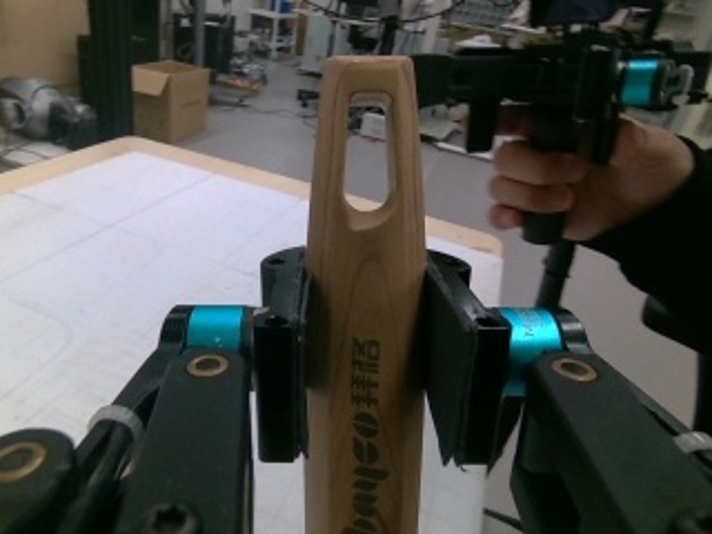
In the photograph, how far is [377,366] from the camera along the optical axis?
0.266 ft

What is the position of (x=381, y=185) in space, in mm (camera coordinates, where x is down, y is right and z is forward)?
(-430, 129, 2574)

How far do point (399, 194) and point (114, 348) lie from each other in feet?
0.978

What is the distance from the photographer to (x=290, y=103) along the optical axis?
3.890 metres

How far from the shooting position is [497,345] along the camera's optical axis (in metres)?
0.069

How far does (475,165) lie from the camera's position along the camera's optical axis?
3243 millimetres

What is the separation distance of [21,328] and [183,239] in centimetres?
17.4

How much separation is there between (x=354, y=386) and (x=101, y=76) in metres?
1.468

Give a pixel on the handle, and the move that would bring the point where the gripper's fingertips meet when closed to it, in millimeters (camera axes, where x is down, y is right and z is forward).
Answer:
(366, 277), offset (-5, 1, -37)

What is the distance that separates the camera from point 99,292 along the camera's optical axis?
0.358 meters

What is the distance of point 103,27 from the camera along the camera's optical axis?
1.196 metres

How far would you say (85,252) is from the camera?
0.402 metres

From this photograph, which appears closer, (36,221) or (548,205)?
(548,205)

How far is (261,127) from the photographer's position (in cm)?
314.2

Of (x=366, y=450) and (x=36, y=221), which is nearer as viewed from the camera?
(x=366, y=450)

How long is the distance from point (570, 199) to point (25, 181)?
56.1cm

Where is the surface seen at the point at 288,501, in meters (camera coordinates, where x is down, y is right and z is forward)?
(0.121, -0.035, 0.245)

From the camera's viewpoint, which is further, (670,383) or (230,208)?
(670,383)
